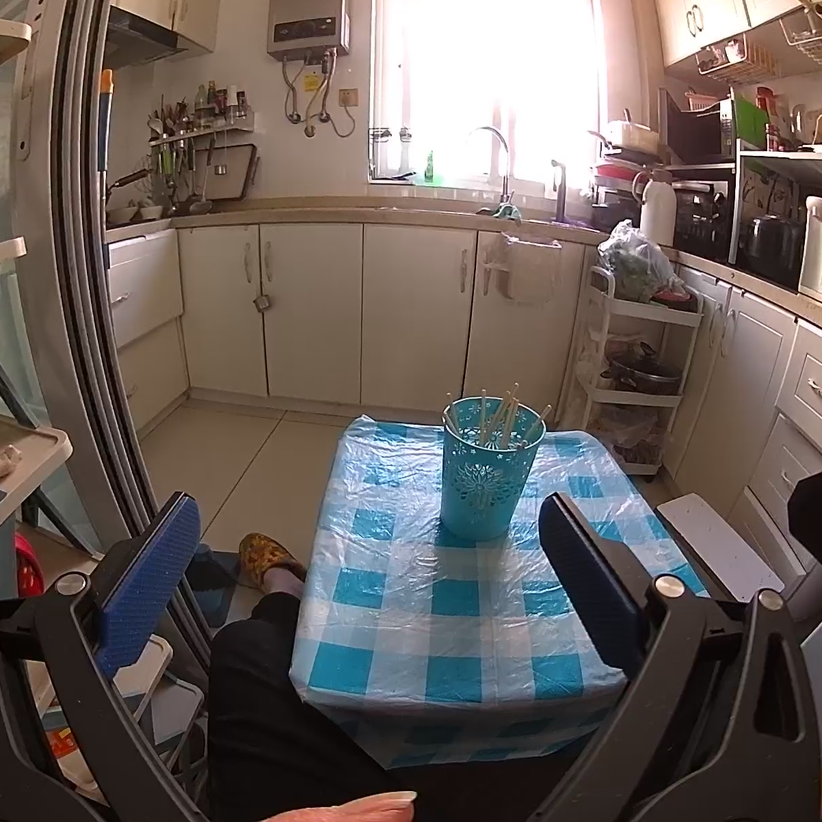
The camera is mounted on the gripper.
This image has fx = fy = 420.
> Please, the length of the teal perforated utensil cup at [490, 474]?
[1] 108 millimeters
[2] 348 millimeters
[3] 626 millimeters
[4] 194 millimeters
4
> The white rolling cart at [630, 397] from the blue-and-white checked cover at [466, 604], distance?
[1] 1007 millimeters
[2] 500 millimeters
1
